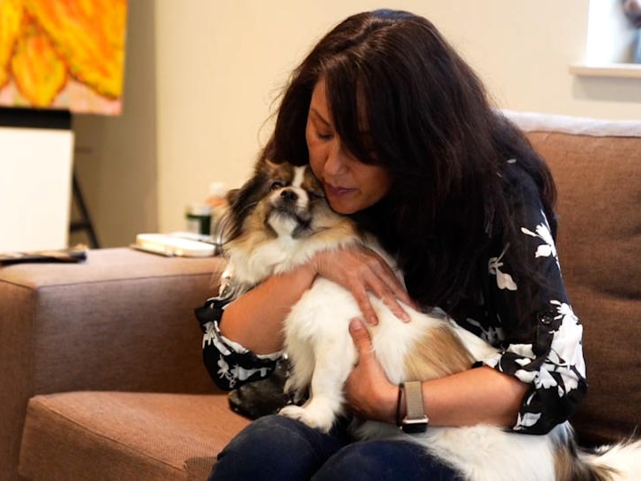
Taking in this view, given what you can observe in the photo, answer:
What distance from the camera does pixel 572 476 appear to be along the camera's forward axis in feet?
5.25

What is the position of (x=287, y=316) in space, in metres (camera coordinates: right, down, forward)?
(-0.05, 0.12, 1.76)

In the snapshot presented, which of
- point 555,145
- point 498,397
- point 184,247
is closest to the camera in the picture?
point 498,397

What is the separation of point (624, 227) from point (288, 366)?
2.05ft

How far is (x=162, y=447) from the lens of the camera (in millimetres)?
1819

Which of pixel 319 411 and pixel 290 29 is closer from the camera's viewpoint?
pixel 319 411

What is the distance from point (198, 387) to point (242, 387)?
323 mm

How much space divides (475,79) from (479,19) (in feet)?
3.45

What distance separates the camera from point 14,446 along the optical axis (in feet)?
7.08

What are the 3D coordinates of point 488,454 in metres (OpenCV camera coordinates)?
(0.23, 0.30, 1.57)

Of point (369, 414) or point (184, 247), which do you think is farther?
point (184, 247)

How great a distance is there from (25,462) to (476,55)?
1.40 metres

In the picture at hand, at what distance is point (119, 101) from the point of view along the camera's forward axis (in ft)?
10.8

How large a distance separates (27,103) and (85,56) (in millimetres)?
218

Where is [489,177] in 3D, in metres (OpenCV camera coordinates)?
(0.25, -0.09, 1.65)

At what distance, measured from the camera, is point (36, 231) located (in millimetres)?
3208

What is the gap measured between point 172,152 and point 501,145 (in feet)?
6.45

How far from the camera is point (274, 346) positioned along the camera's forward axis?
5.93 feet

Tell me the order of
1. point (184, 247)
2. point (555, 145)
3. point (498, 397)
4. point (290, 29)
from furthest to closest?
point (290, 29) > point (184, 247) > point (555, 145) > point (498, 397)

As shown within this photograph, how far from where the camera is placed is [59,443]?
2.00m

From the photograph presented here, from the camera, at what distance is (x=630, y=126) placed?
79.8 inches

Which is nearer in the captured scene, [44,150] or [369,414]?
[369,414]

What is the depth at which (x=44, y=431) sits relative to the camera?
2035 mm
